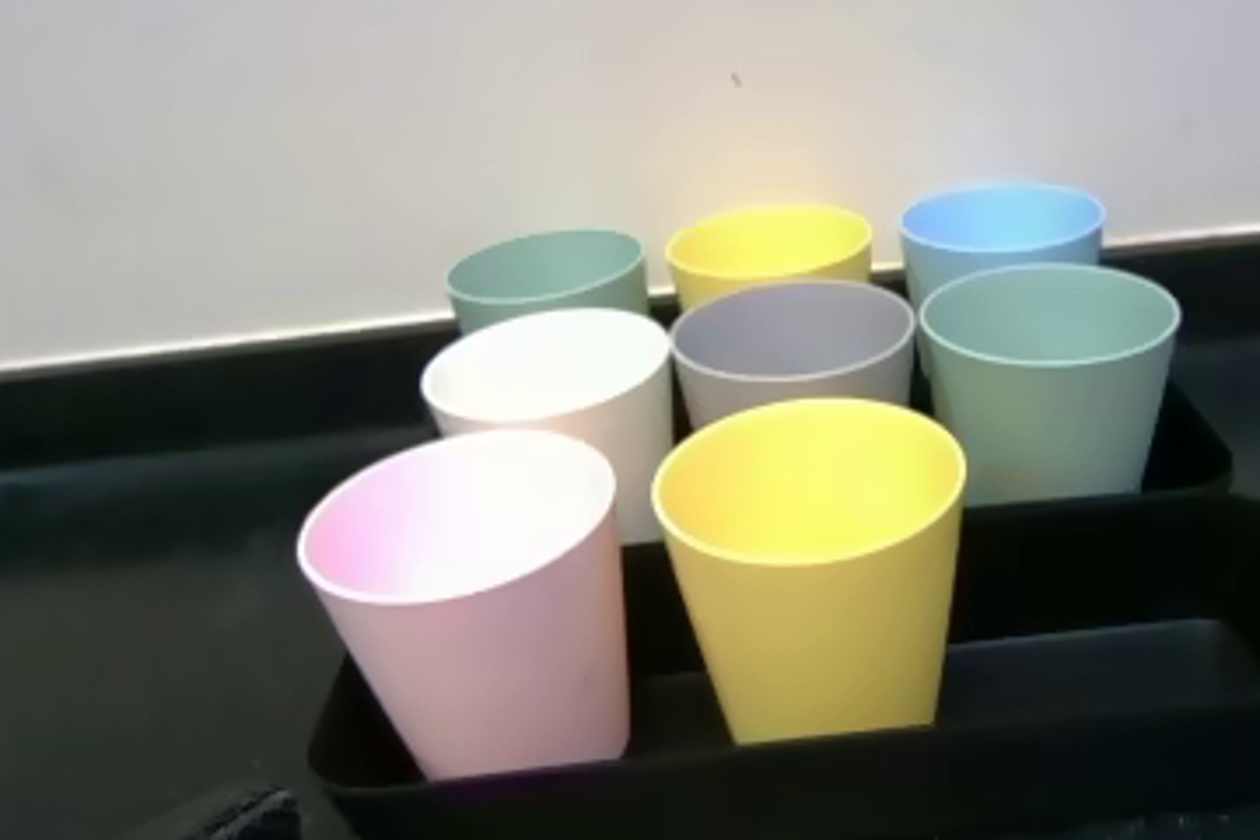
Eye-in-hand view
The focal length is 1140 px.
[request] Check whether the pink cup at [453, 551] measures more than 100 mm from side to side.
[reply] No
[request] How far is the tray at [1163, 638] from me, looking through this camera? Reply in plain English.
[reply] 337 mm or so.
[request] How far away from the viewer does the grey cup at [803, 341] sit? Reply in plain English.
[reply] It's about 378 mm away.
